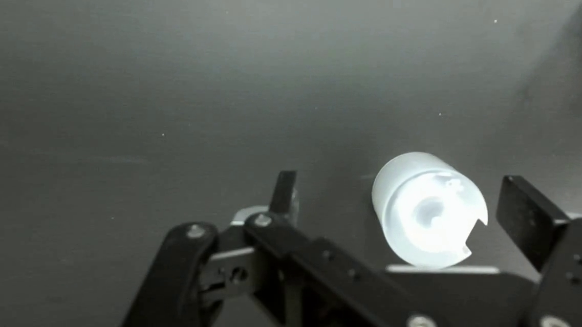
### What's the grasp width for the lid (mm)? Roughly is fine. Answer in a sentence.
To grasp the lid, the gripper must open about 67 millimetres.

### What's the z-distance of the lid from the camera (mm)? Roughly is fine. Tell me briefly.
From the lens, the lid is about 212 millimetres away.

